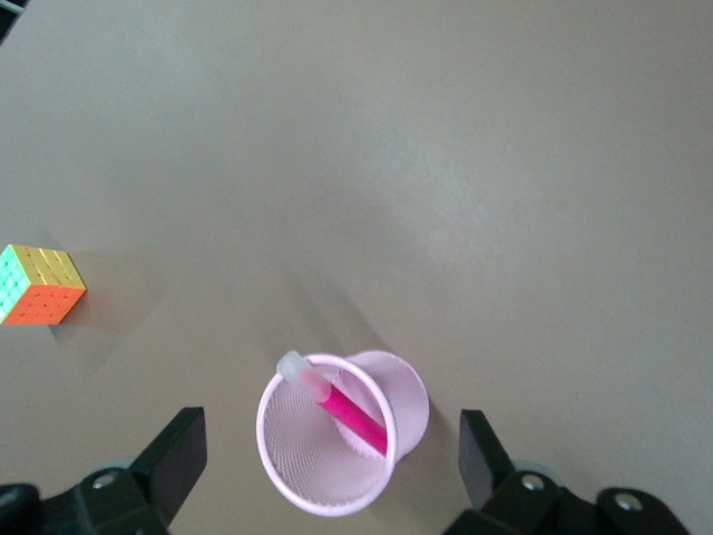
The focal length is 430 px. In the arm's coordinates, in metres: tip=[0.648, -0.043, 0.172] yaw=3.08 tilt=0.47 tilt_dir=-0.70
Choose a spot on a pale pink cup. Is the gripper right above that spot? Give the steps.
Pale pink cup: pixel (408, 394)
Spot straight below the gripper: (392, 410)
Offset right in the image ≈ -0.011 m (measured in the arm's xy plane; from this camera angle, the point appears right of the landing spot)
Offset up in the image ≈ 0.002 m
Image right, in the arm's axes = (cos(yaw), sin(yaw)) = (cos(3.08), sin(3.08)) = (-0.998, 0.062)
Image up, in the arm's axes = (-sin(yaw), cos(yaw)) = (-0.062, -0.998)
Move = offset right * image right + offset up * image up = -0.011 * (-0.998, 0.062) + 0.002 * (-0.062, -0.998) = (0.011, -0.003) m
New position = tip + move = (0.648, -0.043) + (0.011, -0.003) = (0.659, -0.046) m
Length of the move = sqrt(0.011^2 + (-0.003)^2) = 0.011 m
Lined up (within 0.02 m)? 0.011 < 0.02, so yes
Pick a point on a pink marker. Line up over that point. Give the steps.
Pink marker: pixel (355, 412)
Spot straight below the gripper: (392, 410)
Offset right in the image ≈ -0.036 m
Offset up in the image ≈ -0.007 m
Image right, in the arm's axes = (cos(yaw), sin(yaw)) = (cos(3.08), sin(3.08)) = (-0.998, 0.062)
Image up, in the arm's axes = (-sin(yaw), cos(yaw)) = (-0.062, -0.998)
Move = offset right * image right + offset up * image up = -0.036 * (-0.998, 0.062) + (-0.007) * (-0.062, -0.998) = (0.036, 0.005) m
New position = tip + move = (0.648, -0.043) + (0.036, 0.005) = (0.684, -0.038) m
Length of the move = sqrt(0.036^2 + 0.005^2) = 0.036 m
Lined up before moving (within 0.02 m)? 0.036 >= 0.02, so no
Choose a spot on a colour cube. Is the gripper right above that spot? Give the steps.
Colour cube: pixel (39, 285)
Spot straight below the gripper: (392, 410)
Offset right in the image ≈ -0.377 m
Offset up in the image ≈ 0.102 m
Image right, in the arm's axes = (cos(yaw), sin(yaw)) = (cos(3.08), sin(3.08)) = (-0.998, 0.062)
Image up, in the arm's axes = (-sin(yaw), cos(yaw)) = (-0.062, -0.998)
Move = offset right * image right + offset up * image up = -0.377 * (-0.998, 0.062) + 0.102 * (-0.062, -0.998) = (0.370, -0.125) m
New position = tip + move = (0.648, -0.043) + (0.370, -0.125) = (1.018, -0.168) m
Length of the move = sqrt(0.370^2 + (-0.125)^2) = 0.391 m
Lined up (within 0.02 m)? 0.391 >= 0.02, so no
